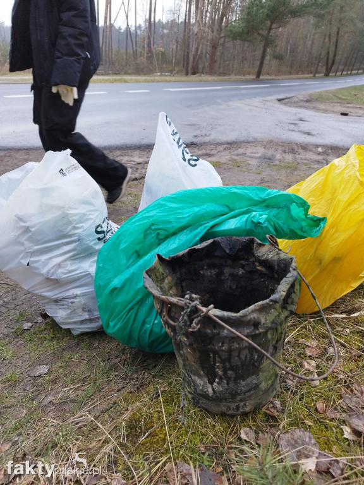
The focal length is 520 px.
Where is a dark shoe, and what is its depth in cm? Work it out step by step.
Location: (118, 190)
Edges: (108, 203), (131, 172)
Span in the image = sqrt((131 - 108)^2 + (203 - 172)^2) = 39 px
Real span: about 20.0 cm
Distance = focal length * real span / span in the image = 520 * 20.0 / 39 = 266.7 cm
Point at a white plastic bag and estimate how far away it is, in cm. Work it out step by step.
Location: (174, 166)
Edges: (159, 113), (181, 189)
Span in the image = sqrt((181 - 159)^2 + (189 - 113)^2) = 79 px
Real span: about 30.9 cm
Distance = focal length * real span / span in the image = 520 * 30.9 / 79 = 203.4 cm
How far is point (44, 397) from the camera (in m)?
1.637
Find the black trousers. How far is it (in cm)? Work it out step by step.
Location: (67, 136)
Edges: (33, 84), (116, 187)
Span in the image = sqrt((116 - 33)^2 + (187 - 84)^2) = 132 px
Real span: about 61.9 cm
Distance = focal length * real span / span in the image = 520 * 61.9 / 132 = 243.8 cm
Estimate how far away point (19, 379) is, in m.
1.699
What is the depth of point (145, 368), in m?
1.720
